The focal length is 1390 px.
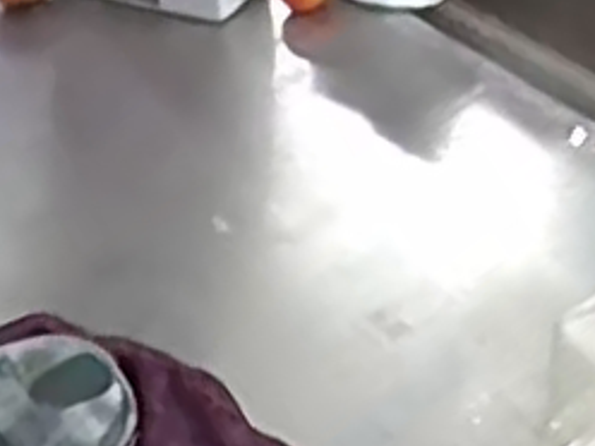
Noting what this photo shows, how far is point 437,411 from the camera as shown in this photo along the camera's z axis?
47.9 cm

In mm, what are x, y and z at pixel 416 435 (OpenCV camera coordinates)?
(40, 73, 473)

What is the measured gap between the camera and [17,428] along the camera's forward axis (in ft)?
1.529

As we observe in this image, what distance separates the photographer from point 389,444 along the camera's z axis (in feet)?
1.551

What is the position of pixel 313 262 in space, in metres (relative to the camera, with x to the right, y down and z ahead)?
(0.006, 0.015, 0.546)

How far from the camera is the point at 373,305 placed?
1.717 ft

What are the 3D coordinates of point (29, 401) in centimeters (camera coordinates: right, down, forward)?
(-8.9, 6.0, 47.0)

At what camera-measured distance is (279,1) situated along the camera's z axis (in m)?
0.735

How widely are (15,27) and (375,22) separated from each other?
0.582ft

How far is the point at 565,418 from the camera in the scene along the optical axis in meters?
0.462

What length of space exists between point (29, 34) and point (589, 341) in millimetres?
376

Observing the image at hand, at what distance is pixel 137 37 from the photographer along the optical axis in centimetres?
70.2

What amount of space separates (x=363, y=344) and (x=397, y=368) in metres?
0.018

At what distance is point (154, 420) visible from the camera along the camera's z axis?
461 millimetres

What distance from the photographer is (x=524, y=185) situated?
0.592 metres
